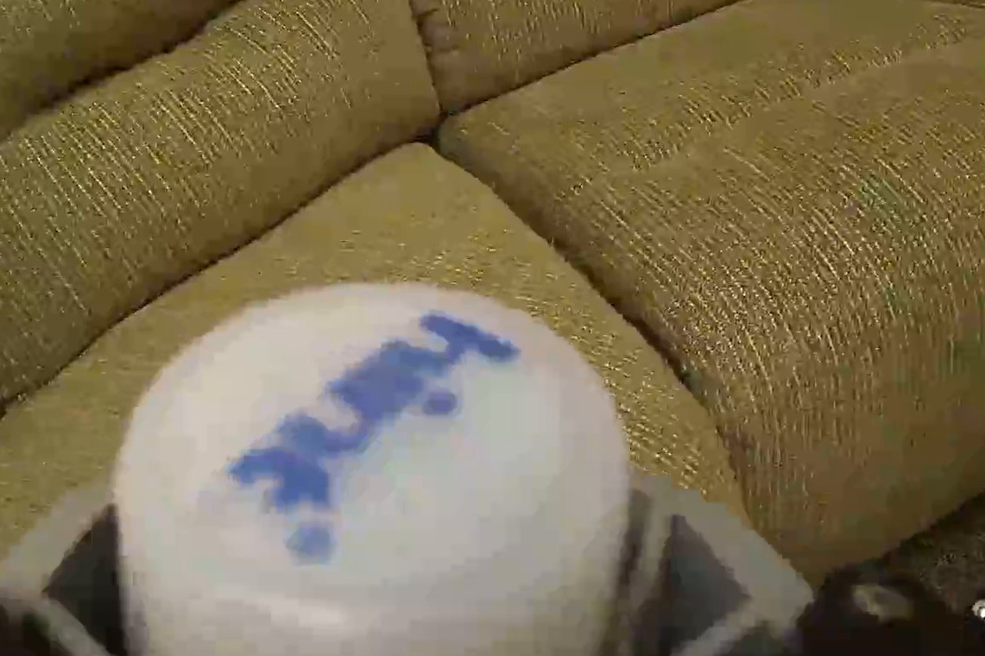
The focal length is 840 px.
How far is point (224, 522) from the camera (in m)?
0.076
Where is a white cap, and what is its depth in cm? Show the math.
Position in the image: (367, 488)
Edge pixels: (120, 454), (613, 589)
Apparent size = √((613 - 120)² + (589 - 454)²) = 511 px
Real size ≈ 5.2 cm
Depth = focal length × real size / apparent size = 840 × 5.2 / 511 = 8.5 cm
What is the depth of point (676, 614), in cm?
8.7
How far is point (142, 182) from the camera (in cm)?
76.5
